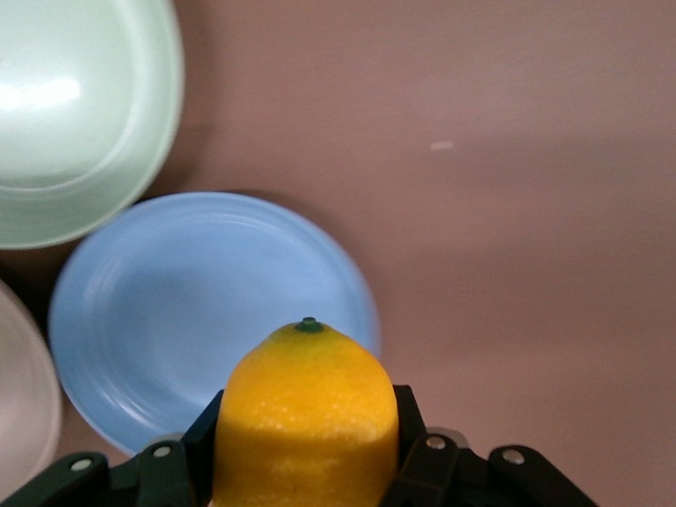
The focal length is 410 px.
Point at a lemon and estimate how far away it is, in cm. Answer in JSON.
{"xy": [308, 425], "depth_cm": 10.5}
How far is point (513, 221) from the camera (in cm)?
27.4
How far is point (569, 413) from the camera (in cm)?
32.5
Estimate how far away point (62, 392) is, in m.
0.271
